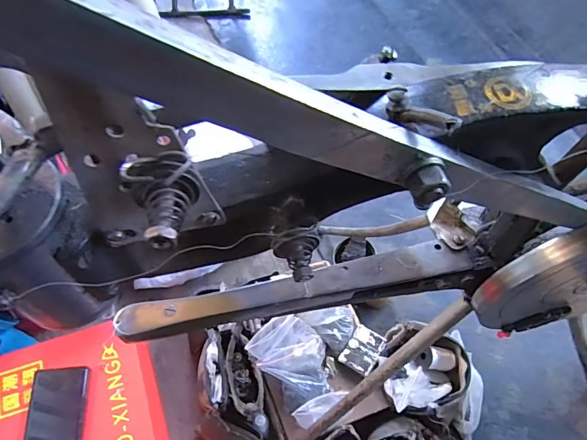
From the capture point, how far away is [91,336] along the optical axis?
1.914 feet

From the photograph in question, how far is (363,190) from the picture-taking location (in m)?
0.210

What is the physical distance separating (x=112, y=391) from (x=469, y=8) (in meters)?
1.120

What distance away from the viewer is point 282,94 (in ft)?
0.431

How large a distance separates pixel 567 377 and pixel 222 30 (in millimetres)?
998

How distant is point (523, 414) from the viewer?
2.172 feet

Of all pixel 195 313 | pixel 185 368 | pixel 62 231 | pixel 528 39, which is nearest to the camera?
pixel 62 231

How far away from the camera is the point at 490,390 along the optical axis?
0.682 metres

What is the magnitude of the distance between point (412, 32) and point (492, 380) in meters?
0.796

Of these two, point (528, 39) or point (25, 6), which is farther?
point (528, 39)

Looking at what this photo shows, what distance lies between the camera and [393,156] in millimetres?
167

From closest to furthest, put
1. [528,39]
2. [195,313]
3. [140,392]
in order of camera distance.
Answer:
[195,313] < [140,392] < [528,39]

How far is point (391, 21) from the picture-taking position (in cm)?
108.7

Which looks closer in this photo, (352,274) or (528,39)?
(352,274)

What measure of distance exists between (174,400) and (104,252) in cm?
53.3

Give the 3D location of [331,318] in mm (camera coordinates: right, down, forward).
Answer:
(54, 146, 628)

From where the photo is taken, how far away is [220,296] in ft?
1.008

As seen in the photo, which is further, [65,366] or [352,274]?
[65,366]

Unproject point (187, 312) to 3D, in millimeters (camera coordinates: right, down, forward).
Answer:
(-76, 67, 301)

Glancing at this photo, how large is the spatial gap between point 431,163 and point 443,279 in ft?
0.569

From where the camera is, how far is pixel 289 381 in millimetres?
584

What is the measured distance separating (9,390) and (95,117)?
56.3 cm

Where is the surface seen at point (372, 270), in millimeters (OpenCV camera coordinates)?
(57, 38, 320)
